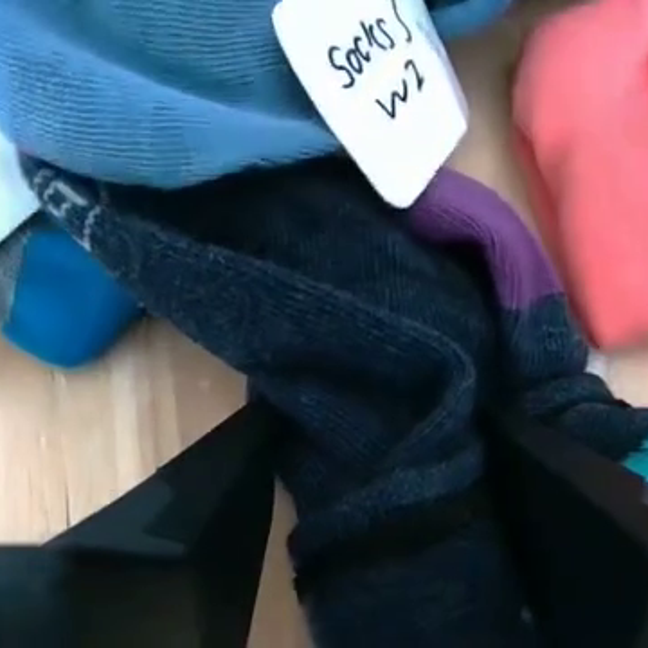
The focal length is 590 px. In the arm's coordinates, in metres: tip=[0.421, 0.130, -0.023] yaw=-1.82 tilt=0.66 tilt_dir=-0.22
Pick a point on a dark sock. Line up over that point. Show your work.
Dark sock: pixel (360, 342)
Spot straight below the gripper: (386, 428)
Error right in the image ≈ -0.006 m
Error up in the image ≈ 0.010 m
Image right, in the arm's axes = (cos(yaw), sin(yaw)) = (cos(-1.82), sin(-1.82)) = (-0.247, -0.969)
Image up, in the arm's axes = (-sin(yaw), cos(yaw)) = (0.969, -0.247)
Move = error right × image right + error up × image up = -0.006 × (-0.247, -0.969) + 0.010 × (0.969, -0.247) = (0.011, 0.003) m
Target = tip + move = (0.421, 0.130) + (0.011, 0.003) = (0.432, 0.133) m
Length of the move = √(0.011² + 0.003²) = 0.011 m
Already lined up (within 0.02 m)? 0.011 < 0.02, so yes
